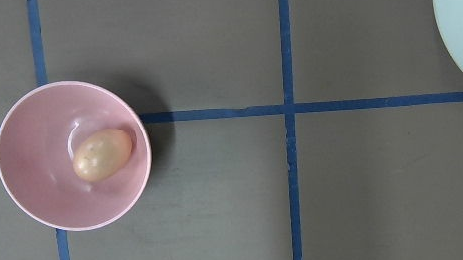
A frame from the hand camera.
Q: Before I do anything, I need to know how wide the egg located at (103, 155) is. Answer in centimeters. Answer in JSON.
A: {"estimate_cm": 4.2}
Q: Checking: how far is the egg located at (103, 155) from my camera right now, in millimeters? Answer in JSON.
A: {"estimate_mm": 442}
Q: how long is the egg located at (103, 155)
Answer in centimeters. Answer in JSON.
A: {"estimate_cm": 6.1}
